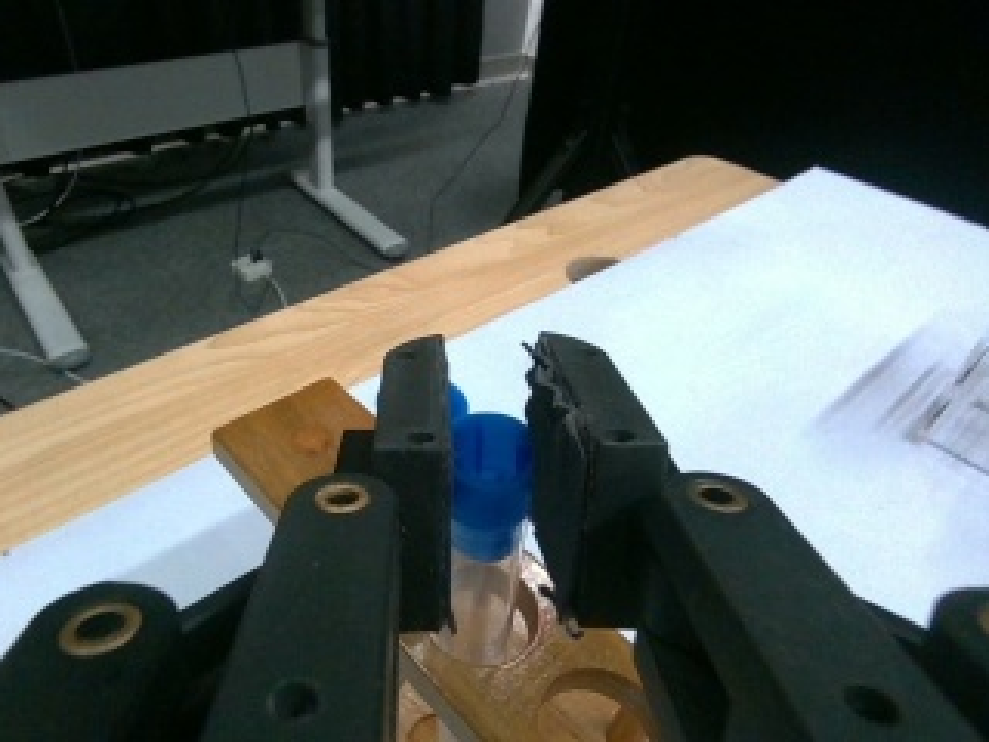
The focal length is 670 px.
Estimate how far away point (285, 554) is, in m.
0.062
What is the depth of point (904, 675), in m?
0.048
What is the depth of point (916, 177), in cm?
94.3
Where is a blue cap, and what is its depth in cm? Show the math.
Position in the image: (492, 440)
Endpoints: (491, 415), (491, 558)
Size in pixels = 558 - 415 = 143 px
Physical size ~ 2.0 cm
Distance from the camera = focal length * physical size / size in pixels = 670 * 2.0 / 143 = 9.4 cm
